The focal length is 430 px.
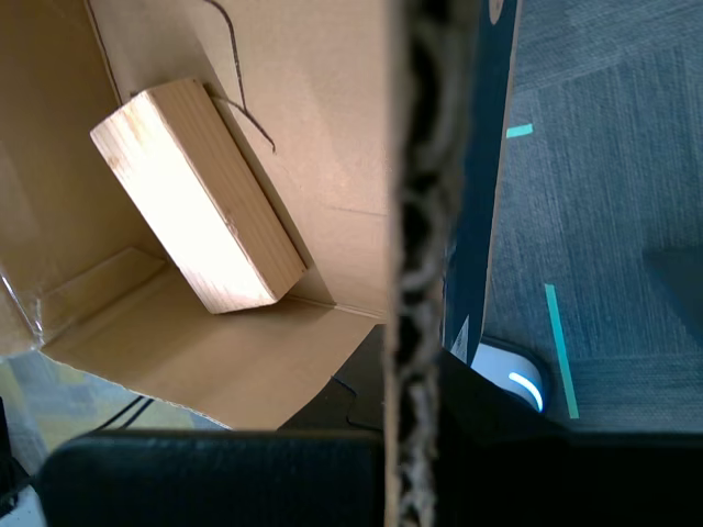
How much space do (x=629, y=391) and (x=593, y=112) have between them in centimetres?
22.4

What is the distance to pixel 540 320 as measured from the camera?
35.7 cm

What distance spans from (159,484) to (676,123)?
14.02 inches

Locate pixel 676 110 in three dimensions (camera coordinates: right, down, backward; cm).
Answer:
(21.1, -10.3, -28.0)

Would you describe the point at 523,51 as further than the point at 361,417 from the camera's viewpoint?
Yes

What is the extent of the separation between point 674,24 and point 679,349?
22.8 cm

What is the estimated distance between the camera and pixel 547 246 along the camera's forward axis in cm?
33.7

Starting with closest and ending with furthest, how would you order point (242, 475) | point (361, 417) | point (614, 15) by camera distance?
1. point (242, 475)
2. point (361, 417)
3. point (614, 15)

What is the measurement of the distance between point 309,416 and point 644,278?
1.111 ft

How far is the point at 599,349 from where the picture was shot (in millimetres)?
345

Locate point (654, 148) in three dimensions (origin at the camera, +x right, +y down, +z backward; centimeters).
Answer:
(20.4, -8.1, -29.1)

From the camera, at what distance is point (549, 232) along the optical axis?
1.094ft

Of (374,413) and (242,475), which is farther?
(374,413)

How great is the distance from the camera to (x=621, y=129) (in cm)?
29.5

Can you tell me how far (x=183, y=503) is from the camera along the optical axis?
0.035 metres

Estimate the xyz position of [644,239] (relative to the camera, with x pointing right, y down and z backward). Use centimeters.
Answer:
(20.9, -1.9, -30.9)

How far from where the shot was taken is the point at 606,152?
30.2cm

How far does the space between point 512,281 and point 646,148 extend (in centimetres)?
13.4

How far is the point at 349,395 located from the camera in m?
0.067

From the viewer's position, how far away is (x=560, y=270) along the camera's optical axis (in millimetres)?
338

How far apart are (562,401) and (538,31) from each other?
29.7cm

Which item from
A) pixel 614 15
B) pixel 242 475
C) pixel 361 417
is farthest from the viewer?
pixel 614 15

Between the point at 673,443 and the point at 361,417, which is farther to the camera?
the point at 361,417
